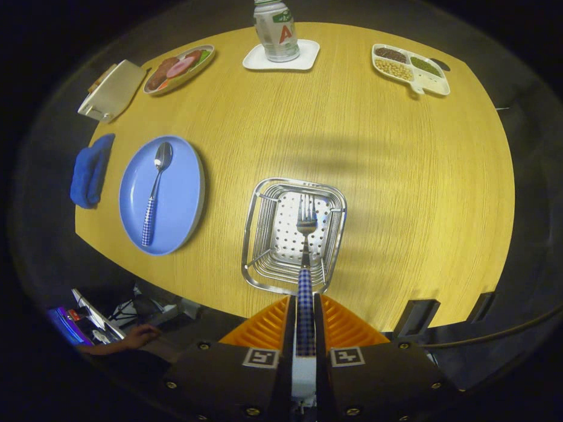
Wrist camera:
**Question:** Looking at this photo, what's the depth of the spot at <165, 179>? Use centimetres.
**Answer:** 29.1 cm

**Question:** Please determine whether the spot at <350, 342> is closer to the camera than the spot at <400, 219>. True or false?
**Answer:** true

**Question:** Give me the range from the camera to the spot at <362, 158>. Use centimetres.
**Answer:** 24.1 cm

**Question:** What's the distance from my viewpoint to the spot at <410, 134>? Use centimetres.
**Answer:** 22.9 cm

**Question:** Depth estimate for the spot at <372, 313>, please. Use centimetres.
**Answer:** 22.5 cm

